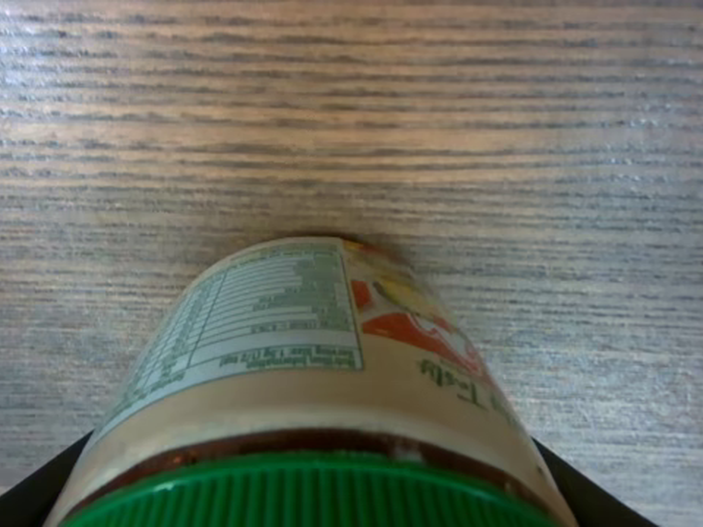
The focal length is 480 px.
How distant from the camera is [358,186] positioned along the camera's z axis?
0.096m

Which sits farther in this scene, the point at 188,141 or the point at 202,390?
the point at 188,141

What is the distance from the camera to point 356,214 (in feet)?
0.321

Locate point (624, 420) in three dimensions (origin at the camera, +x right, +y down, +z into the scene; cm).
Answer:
(6.8, 4.0, 12.5)

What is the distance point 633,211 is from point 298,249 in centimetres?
7.0

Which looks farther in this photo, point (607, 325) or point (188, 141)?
point (607, 325)

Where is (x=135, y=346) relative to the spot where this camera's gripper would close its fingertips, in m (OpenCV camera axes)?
(-0.041, -0.016, 0.010)

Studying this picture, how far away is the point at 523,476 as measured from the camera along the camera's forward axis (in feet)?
0.204

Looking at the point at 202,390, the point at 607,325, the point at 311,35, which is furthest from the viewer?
the point at 607,325

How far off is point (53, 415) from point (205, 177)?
7.2cm

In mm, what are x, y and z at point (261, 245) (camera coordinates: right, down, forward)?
(-19, -4, 96)

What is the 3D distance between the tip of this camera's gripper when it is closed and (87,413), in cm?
5.9

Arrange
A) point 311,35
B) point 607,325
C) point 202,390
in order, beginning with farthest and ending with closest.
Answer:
point 607,325
point 311,35
point 202,390

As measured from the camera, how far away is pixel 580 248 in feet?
0.346

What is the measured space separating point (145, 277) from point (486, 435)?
74mm

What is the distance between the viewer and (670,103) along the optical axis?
95 millimetres

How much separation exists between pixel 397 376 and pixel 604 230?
0.066 m

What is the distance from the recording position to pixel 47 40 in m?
0.080

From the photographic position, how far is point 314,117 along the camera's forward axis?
0.295 ft

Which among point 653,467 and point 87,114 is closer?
point 87,114

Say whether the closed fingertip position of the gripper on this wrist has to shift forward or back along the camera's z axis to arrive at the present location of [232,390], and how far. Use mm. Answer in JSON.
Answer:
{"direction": "back", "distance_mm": 36}

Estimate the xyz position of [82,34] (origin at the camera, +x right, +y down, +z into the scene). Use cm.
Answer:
(-4.8, -4.1, 8.0)

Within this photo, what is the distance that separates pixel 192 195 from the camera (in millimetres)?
93

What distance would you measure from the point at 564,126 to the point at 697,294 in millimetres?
52

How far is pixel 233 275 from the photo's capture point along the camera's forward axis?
0.291ft

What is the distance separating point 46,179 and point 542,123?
0.098 m

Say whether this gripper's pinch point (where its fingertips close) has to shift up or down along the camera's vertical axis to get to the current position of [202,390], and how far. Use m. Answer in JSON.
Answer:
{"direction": "up", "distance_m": 0.018}
